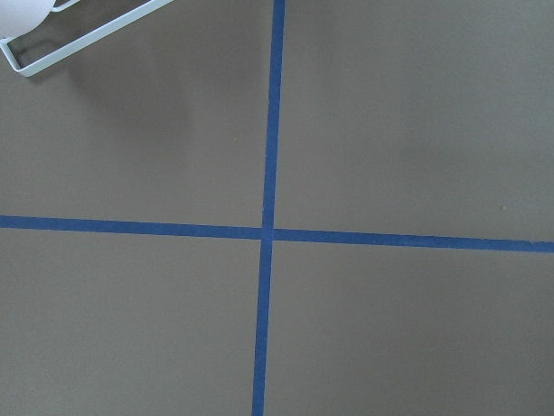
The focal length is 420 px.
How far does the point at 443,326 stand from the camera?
381mm

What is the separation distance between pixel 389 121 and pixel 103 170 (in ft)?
0.840

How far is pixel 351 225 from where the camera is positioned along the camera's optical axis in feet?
1.237

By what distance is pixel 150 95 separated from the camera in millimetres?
367

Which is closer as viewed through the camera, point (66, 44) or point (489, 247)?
point (66, 44)

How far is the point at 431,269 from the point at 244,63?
249 mm

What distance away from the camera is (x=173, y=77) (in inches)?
14.50

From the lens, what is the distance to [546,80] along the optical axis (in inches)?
15.48

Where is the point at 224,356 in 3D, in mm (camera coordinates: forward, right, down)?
(367, -46, 130)

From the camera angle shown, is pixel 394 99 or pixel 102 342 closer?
pixel 102 342

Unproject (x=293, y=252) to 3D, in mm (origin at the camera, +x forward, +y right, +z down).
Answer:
(373, 14, 40)

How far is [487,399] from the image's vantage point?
0.383m

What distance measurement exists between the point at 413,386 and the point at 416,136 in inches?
8.92

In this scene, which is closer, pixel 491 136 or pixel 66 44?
pixel 66 44

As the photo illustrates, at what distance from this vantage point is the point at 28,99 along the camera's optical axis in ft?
1.177

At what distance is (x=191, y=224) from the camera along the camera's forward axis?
1.203 ft

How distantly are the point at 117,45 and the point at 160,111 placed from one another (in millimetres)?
68

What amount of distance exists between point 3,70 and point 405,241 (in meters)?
0.380

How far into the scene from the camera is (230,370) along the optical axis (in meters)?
0.367

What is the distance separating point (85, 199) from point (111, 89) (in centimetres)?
9.8

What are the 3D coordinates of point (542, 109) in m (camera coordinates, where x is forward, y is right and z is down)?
(0.392, 0.248, -0.092)
